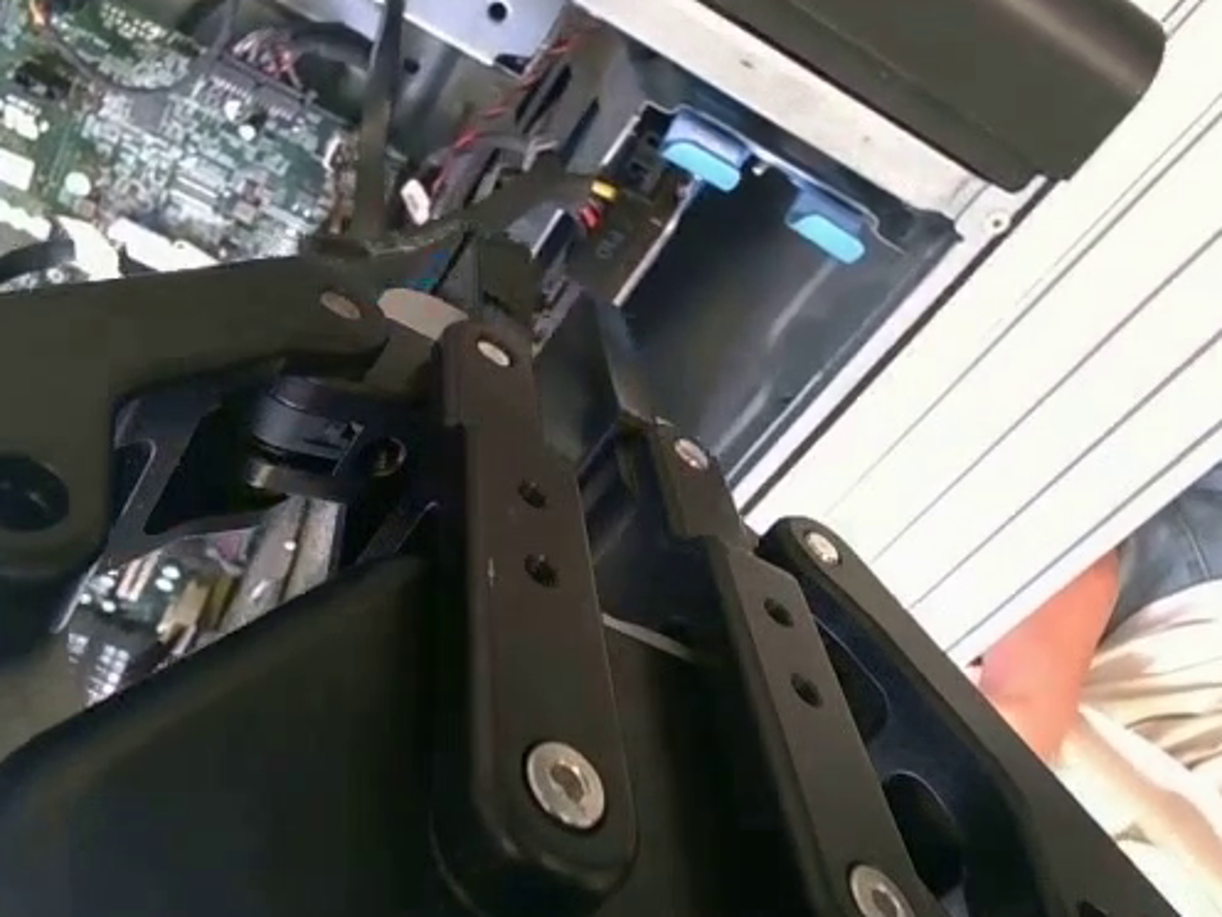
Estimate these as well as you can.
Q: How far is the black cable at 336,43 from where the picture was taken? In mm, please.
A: 308 millimeters
